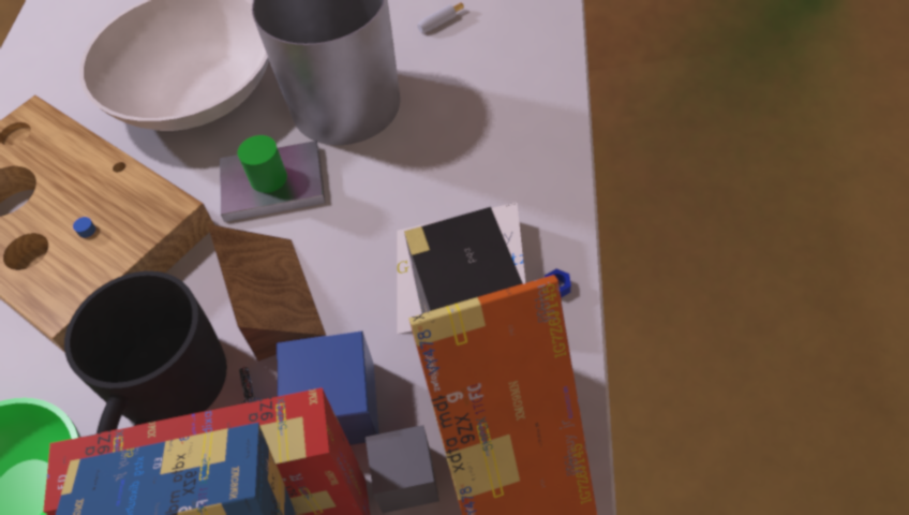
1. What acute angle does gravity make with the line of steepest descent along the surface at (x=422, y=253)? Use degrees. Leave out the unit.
90
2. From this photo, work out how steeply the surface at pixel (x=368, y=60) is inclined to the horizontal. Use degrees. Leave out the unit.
88
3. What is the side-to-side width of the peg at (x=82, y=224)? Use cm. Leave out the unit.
1.2
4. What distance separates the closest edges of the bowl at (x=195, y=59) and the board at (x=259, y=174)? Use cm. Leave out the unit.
2.9
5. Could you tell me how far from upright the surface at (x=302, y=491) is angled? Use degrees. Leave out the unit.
0
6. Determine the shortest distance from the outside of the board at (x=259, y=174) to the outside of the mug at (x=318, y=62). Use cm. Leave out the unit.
0.4
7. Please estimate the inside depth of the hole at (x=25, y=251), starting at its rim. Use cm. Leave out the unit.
1.7
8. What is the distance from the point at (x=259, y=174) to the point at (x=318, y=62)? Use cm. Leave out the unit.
8.7
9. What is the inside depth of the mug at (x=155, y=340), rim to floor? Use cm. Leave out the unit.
5.8
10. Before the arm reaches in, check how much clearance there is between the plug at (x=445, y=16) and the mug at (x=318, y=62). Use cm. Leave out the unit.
5.2
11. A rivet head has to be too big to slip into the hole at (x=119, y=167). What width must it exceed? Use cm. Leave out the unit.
1.0
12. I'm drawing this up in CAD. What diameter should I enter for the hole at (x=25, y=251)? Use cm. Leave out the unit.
3.0
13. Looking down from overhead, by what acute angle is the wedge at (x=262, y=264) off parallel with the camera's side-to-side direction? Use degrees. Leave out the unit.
68
